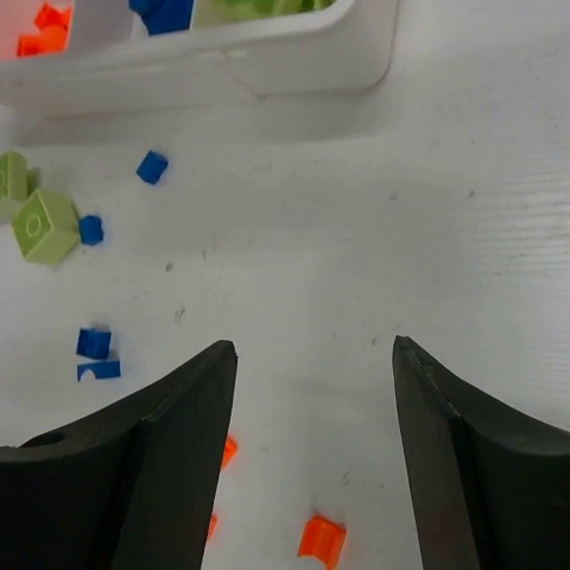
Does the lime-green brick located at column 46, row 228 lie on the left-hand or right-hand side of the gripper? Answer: left
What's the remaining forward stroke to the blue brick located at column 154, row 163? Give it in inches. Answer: 5
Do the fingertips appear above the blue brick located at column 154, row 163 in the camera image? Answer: no
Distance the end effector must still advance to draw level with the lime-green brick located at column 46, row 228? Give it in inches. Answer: 5
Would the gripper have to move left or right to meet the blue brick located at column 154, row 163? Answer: left
